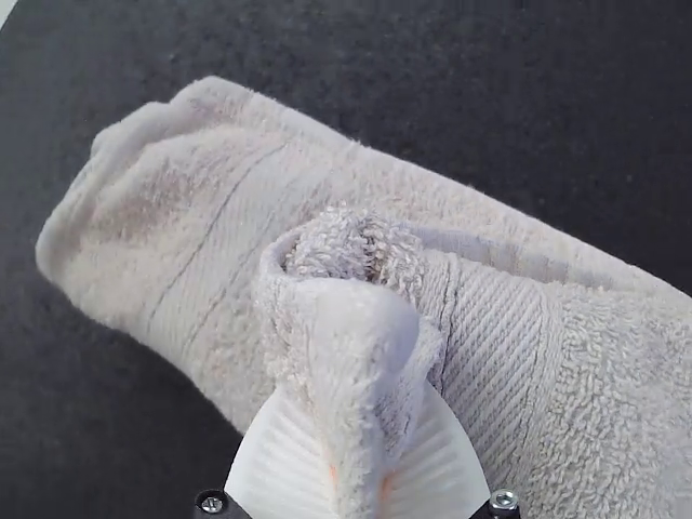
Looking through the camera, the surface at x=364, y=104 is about 20.8 centimeters away.
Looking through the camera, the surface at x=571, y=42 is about 17.9 centimeters away.
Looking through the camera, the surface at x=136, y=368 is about 23.4 centimeters away.
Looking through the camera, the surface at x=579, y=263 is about 15.5 centimeters away.
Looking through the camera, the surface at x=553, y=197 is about 17.3 centimeters away.
